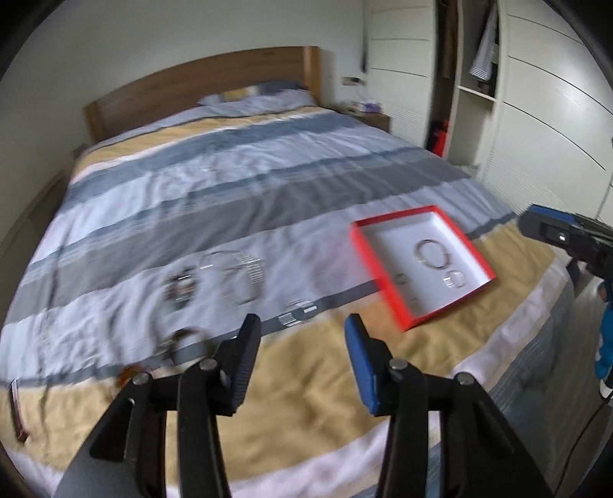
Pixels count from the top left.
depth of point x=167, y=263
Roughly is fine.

Its depth is about 16 inches.

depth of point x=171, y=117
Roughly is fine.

44 inches.

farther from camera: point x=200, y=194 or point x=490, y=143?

Point x=490, y=143 sits farther back.

